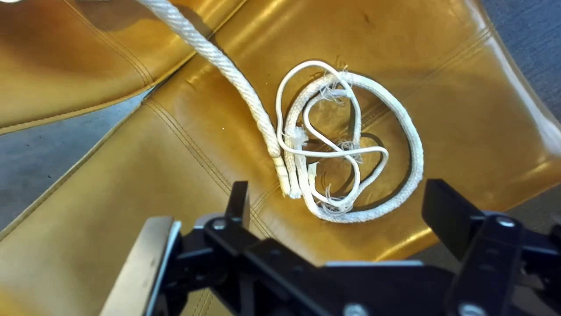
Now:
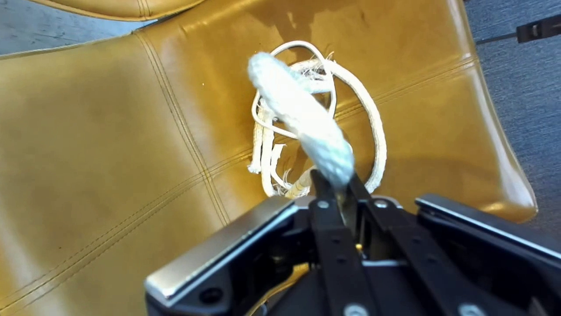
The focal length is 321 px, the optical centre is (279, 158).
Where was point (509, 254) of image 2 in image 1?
on the gripper
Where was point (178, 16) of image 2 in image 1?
[180, 71]
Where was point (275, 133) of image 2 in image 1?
[307, 157]
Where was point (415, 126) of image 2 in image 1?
[444, 112]
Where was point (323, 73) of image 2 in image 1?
[341, 86]
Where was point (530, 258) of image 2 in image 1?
on the gripper
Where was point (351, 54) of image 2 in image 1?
[363, 58]
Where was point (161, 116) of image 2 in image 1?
[195, 175]
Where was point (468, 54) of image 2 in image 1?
[483, 25]
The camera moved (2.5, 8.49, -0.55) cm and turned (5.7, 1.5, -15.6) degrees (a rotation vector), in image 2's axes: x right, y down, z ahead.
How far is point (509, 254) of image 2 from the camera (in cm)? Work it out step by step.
Match in image 1: it moves with the camera, so can't triangulate
Depth ≈ 10.0 cm
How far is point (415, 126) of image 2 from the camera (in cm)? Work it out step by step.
Match in image 1: (444, 112)
Lens distortion: small
With the camera's turn undone = (444, 112) rotated by (-5.7, -1.5, 15.6) degrees = (435, 188)
Disparity in y = 188 - 126 = 62 px
Pixels from centre = 188 - 158 = 30 px
Depth = (focal length * move down - pixels from centre * move ahead) / disparity = (321 * 8.49 - 30 * (-0.55)) / 62 = (2725.29 - (-16.5)) / 62 = 2741.79 / 62 = 44.2 cm
